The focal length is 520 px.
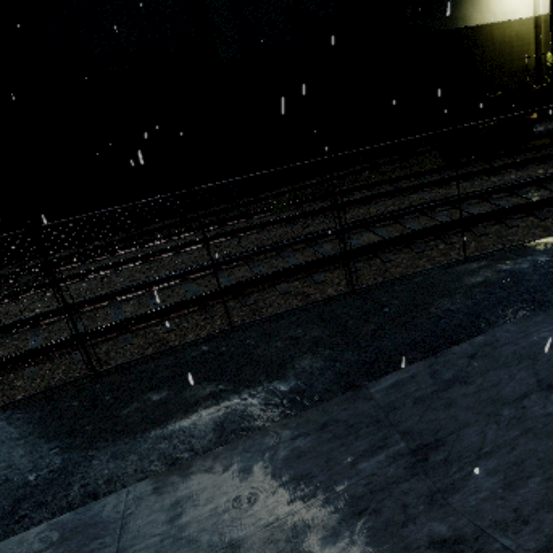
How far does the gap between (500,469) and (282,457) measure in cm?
178

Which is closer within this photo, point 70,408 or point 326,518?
point 326,518

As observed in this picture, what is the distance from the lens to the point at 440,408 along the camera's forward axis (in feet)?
14.2

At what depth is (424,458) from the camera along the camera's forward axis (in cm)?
378

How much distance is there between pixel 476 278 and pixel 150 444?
5.12 m

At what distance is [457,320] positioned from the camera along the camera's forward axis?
642 cm

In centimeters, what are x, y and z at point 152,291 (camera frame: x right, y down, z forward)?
(-233, 34, 1034)

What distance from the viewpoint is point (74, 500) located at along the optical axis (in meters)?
4.82

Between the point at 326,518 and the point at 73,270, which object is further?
the point at 73,270

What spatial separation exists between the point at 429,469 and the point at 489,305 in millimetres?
3582

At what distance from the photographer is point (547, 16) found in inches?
1157

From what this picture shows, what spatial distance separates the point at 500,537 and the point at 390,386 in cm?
209

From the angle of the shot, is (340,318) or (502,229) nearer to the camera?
(340,318)

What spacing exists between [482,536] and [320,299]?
5.46m

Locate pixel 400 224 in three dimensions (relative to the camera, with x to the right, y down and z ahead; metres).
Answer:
(2.75, -1.09, 11.18)

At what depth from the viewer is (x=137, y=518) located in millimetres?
4034

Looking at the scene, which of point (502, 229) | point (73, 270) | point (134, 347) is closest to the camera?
point (134, 347)

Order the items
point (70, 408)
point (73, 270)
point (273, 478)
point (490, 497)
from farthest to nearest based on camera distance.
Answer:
1. point (73, 270)
2. point (70, 408)
3. point (273, 478)
4. point (490, 497)

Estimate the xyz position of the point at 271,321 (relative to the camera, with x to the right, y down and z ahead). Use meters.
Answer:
(-0.04, 0.72, 7.86)

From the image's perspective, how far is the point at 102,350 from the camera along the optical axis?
8.03 m

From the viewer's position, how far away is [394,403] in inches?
181

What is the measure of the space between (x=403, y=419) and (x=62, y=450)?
3728mm

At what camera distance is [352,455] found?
405 centimetres
